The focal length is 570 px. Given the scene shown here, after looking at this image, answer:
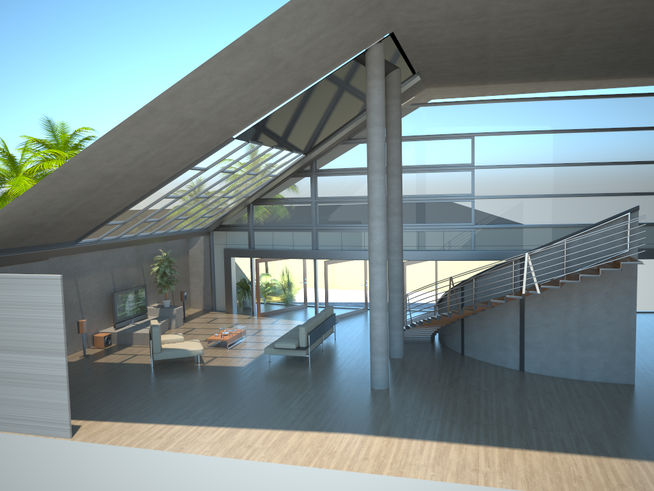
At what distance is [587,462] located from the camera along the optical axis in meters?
8.25

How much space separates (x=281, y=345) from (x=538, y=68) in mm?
9511

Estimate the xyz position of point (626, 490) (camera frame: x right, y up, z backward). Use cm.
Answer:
(394, -322, -745)

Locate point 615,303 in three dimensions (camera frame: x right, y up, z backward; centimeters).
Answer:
(587, -119, -1151)

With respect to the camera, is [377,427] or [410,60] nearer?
[377,427]

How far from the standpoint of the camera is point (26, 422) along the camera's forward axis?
382 inches

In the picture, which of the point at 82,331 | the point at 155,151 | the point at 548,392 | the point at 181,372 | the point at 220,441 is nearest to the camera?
the point at 220,441

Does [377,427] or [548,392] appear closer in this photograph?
[377,427]

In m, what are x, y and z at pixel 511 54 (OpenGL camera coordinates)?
(4.22, 4.38, -12.97)

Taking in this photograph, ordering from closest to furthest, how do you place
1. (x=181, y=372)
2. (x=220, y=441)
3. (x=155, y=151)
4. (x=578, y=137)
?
(x=220, y=441) < (x=155, y=151) < (x=181, y=372) < (x=578, y=137)

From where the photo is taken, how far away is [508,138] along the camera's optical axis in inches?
657

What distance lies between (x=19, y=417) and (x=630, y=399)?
36.3ft

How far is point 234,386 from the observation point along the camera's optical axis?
12.0m

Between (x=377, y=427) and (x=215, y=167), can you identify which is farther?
(x=215, y=167)

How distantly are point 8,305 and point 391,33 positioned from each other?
27.9 ft

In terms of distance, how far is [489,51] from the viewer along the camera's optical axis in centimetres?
1269

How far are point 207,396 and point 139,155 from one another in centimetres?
490

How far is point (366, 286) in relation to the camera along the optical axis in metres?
19.6

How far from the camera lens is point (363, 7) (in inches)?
364

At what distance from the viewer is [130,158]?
401 inches

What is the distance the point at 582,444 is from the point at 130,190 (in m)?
9.66

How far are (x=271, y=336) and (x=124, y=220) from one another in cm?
533

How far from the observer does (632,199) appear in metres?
16.5
